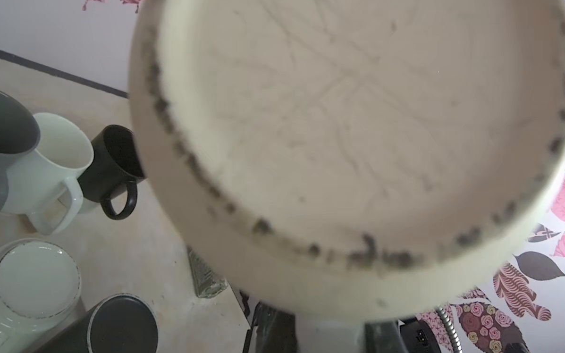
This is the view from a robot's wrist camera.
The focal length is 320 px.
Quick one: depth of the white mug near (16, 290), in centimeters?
31.9 cm

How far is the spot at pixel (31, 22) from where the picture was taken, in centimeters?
56.5 cm

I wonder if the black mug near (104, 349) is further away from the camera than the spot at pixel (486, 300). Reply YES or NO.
NO

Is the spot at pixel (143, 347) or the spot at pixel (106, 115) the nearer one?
the spot at pixel (143, 347)

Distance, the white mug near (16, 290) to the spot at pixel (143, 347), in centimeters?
12.2 cm

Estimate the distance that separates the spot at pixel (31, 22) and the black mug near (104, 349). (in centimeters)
51.6 cm

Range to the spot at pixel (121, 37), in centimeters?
68.6 cm

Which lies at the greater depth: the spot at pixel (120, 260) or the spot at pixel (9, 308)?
the spot at pixel (120, 260)

